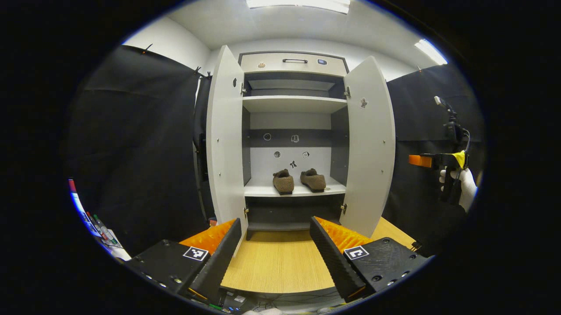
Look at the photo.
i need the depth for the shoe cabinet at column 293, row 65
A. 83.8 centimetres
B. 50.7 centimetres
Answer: B. 50.7 centimetres
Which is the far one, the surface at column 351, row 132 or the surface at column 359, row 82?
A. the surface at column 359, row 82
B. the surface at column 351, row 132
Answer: B. the surface at column 351, row 132
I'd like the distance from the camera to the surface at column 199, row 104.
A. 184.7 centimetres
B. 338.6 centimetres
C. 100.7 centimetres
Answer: C. 100.7 centimetres
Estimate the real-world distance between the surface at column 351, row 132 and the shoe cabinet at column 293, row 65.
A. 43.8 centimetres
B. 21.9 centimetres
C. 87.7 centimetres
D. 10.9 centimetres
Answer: A. 43.8 centimetres
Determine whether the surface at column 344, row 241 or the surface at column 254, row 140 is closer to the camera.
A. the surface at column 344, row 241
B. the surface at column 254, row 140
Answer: A. the surface at column 344, row 241
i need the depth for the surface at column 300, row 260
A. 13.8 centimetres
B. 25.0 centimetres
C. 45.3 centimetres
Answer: C. 45.3 centimetres
